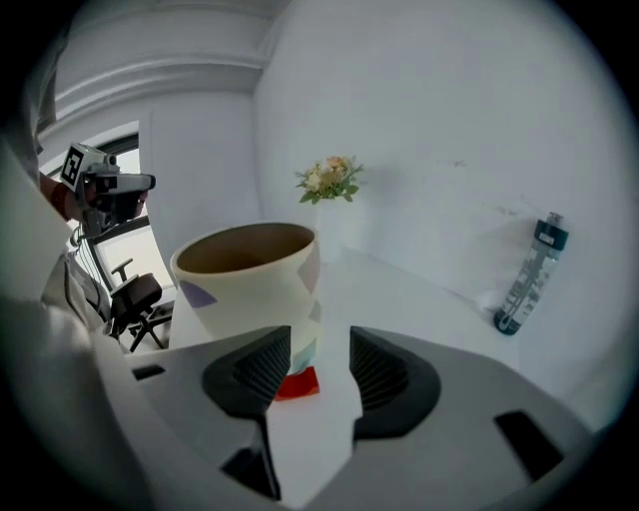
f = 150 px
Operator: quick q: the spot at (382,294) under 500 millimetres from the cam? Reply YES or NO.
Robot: YES
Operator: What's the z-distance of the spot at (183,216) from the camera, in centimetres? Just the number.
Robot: 107.6
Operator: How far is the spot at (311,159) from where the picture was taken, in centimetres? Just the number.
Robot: 62.8
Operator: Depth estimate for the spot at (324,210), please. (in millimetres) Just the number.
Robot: 419
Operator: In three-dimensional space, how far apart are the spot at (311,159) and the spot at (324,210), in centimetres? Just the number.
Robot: 37.9
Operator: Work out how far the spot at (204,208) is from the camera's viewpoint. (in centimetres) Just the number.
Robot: 116.9
